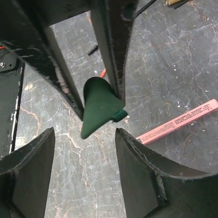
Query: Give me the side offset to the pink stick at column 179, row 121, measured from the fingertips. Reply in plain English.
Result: My estimate is 12.3 cm right.
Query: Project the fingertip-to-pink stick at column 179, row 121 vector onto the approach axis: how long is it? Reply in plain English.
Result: Roughly 6.9 cm ahead of the tips.
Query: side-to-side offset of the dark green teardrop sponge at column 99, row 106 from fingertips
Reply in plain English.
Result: Just about 1.0 cm right.
